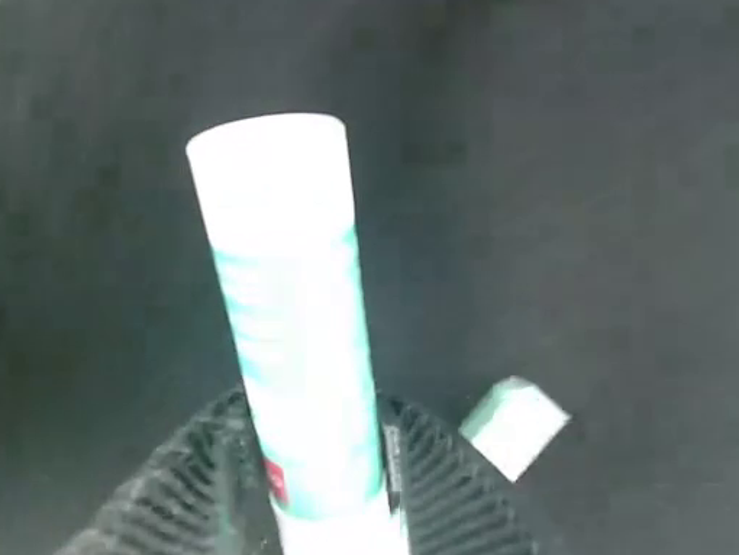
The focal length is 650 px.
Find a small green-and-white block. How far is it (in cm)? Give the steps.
Pixel: (513, 422)
Edges: (483, 397), (542, 450)
Apparent size = √((542 - 483)² + (450 - 397)²) = 79 px
Physical size ≈ 2.4 cm
Depth = focal length · physical size / apparent size = 650 · 2.4 / 79 = 19.7 cm
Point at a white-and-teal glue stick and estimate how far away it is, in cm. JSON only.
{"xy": [293, 344], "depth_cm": 10.6}
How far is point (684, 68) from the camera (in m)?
0.19
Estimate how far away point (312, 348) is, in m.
0.11
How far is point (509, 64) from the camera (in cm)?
18.3
